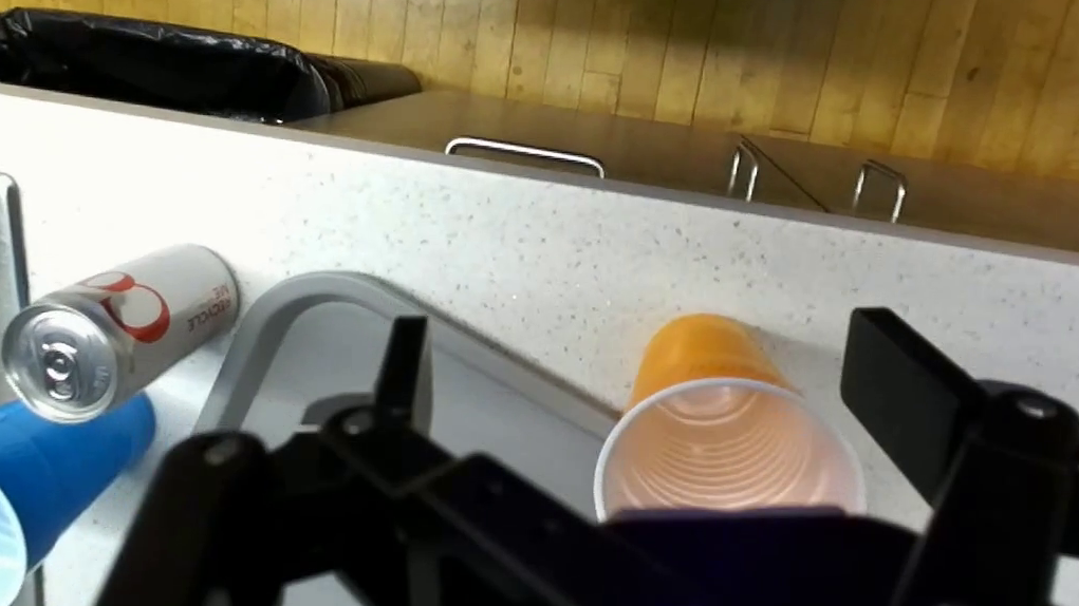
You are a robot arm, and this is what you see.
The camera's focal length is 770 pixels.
Need the drink can at (108,329)'s length.

111 mm

80 mm of clearance, enough for the drink can at (108,329)?

yes

how far away is the orange cup at (723,446) from the drink can at (108,329)

278 mm

The grey tray at (304,356) or the orange cup at (723,446): which one is farther away from the camera?

the grey tray

